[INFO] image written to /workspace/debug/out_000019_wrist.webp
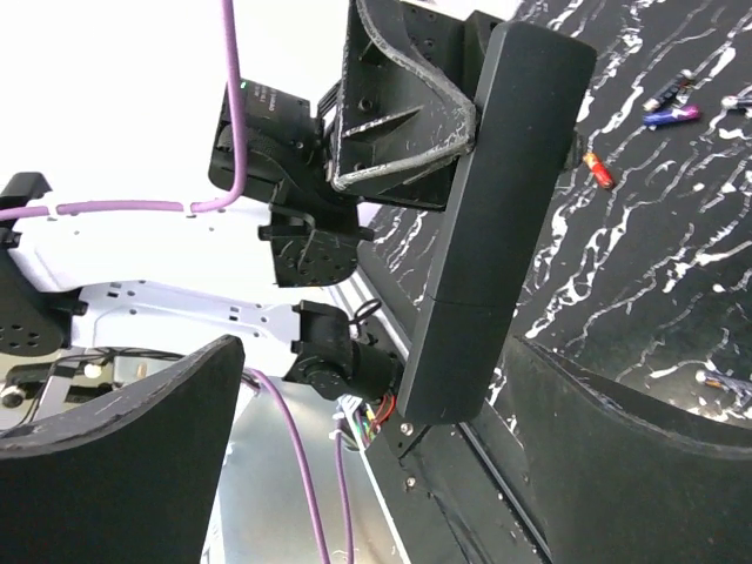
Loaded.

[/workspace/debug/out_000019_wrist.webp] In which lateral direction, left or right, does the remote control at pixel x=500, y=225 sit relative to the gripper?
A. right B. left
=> A
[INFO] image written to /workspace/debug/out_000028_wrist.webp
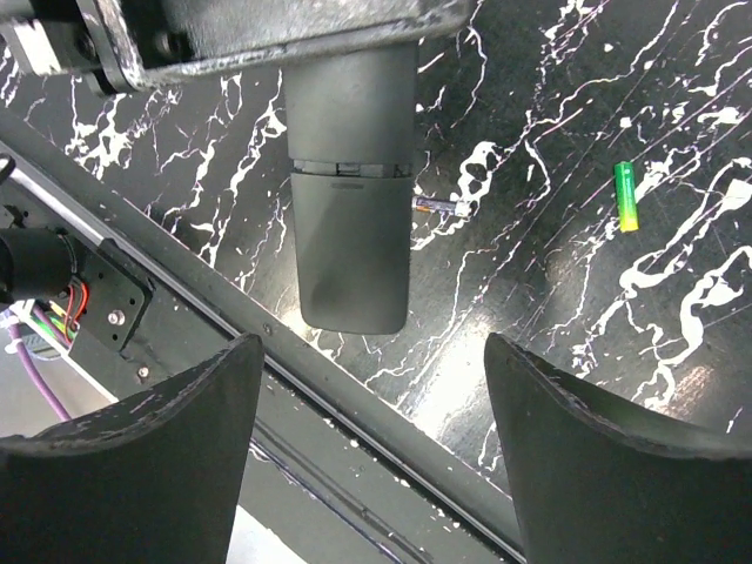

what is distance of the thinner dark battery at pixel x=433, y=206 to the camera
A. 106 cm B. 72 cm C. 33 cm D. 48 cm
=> C
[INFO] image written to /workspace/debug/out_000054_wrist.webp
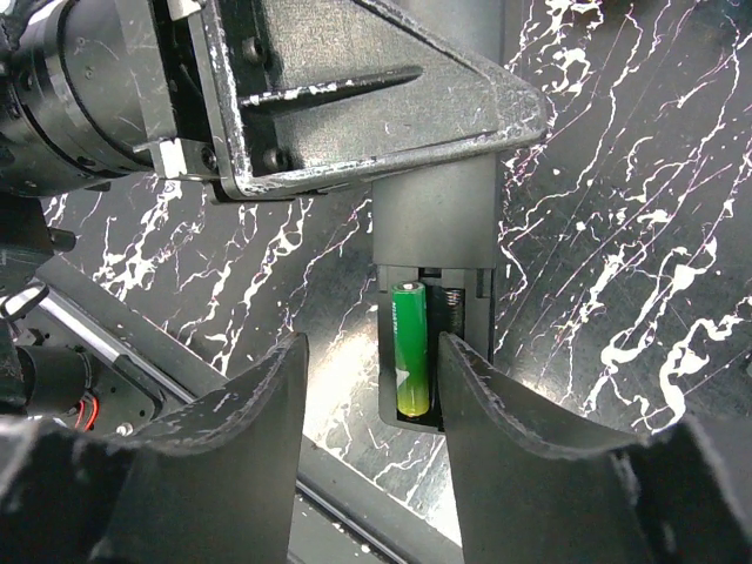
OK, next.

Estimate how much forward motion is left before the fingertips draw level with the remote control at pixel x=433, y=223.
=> 2 cm.
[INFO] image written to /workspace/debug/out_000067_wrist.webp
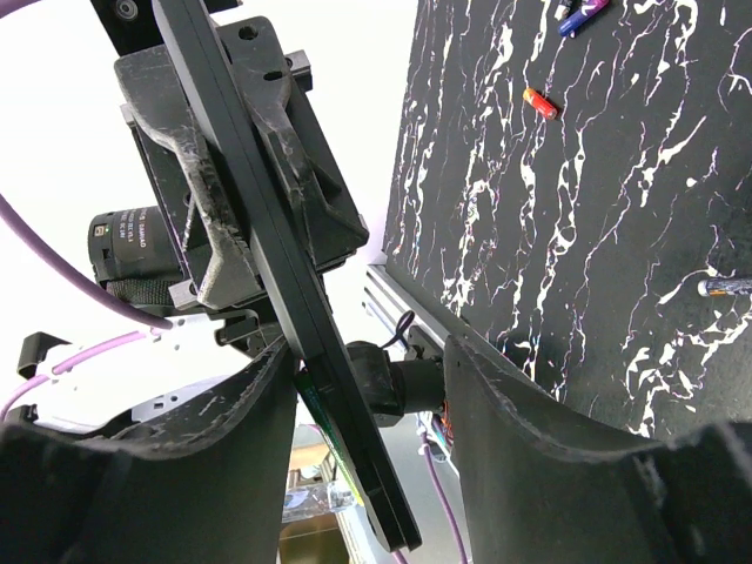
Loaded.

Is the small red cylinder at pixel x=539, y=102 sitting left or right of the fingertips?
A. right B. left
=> A
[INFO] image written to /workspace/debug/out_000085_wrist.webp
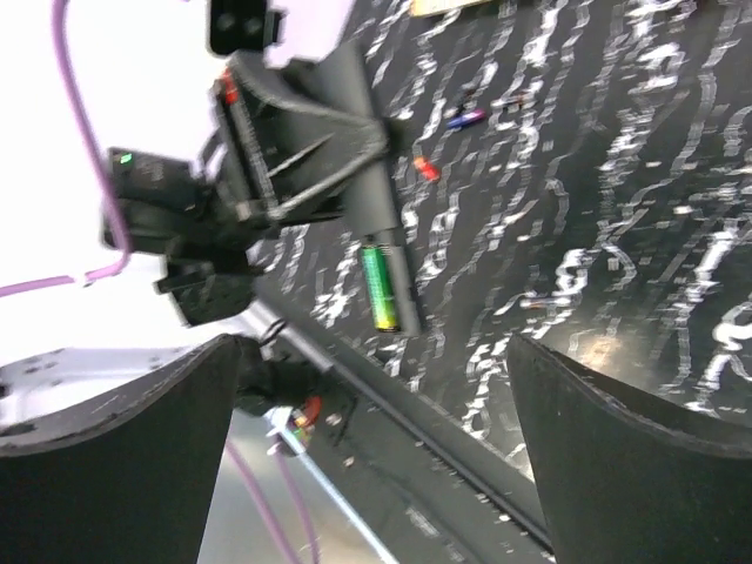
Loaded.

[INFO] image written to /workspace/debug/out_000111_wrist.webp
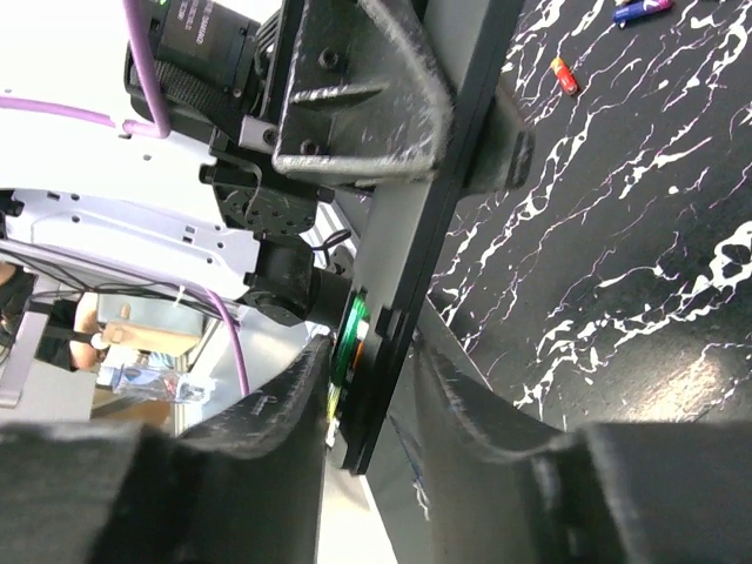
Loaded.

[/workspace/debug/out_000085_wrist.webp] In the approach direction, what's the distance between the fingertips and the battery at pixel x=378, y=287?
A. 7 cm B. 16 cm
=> A
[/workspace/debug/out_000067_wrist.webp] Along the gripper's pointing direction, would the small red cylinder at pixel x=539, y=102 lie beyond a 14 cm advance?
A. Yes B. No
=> A
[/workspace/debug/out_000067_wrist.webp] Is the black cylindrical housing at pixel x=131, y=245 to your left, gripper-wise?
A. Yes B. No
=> A
